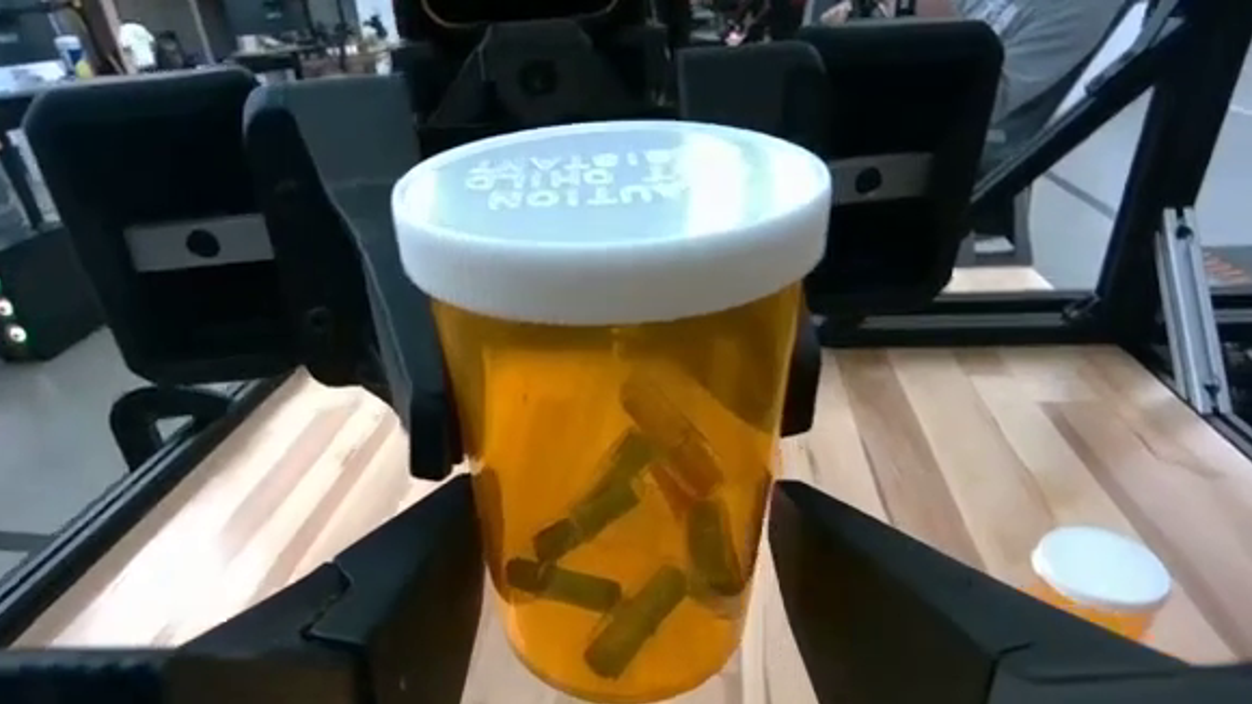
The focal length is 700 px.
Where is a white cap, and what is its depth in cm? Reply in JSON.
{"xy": [611, 223], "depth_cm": 6.9}
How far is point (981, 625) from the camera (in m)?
0.064
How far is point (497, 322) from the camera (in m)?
0.072
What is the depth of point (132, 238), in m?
0.141
